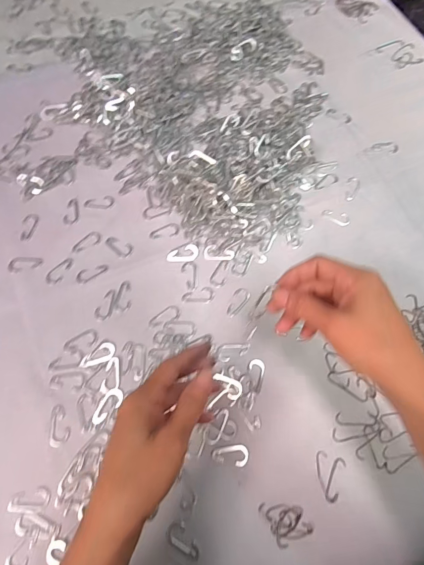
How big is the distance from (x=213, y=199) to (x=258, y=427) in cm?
26.8

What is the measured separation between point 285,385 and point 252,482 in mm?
101

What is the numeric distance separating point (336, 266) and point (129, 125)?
36.9 cm

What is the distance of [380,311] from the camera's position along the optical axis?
0.245 m

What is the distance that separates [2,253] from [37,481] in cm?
25.8

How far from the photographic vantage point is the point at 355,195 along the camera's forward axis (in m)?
0.484

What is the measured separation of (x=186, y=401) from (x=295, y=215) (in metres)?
0.303

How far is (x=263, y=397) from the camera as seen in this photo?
0.383 meters

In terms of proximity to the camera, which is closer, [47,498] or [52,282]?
[47,498]

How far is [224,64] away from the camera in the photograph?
0.562 metres

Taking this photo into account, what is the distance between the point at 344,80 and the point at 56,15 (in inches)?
18.98

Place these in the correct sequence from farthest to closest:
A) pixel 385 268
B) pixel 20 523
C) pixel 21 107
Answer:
pixel 21 107
pixel 385 268
pixel 20 523

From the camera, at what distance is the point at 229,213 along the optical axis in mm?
450

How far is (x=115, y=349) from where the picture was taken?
0.398 meters

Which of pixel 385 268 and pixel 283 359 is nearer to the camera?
pixel 283 359

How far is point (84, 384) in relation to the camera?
38.3 centimetres

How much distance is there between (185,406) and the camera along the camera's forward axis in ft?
0.825

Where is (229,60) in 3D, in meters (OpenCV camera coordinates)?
(0.027, -0.349, 0.562)

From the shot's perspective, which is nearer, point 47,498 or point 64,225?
point 47,498

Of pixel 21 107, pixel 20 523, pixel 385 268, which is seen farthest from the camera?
pixel 21 107

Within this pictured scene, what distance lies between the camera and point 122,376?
0.387 metres

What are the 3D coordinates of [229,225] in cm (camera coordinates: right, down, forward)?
(2.1, -7.2, 45.0)

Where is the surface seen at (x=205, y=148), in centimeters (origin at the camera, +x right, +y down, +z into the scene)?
(-0.9, -18.7, 50.0)
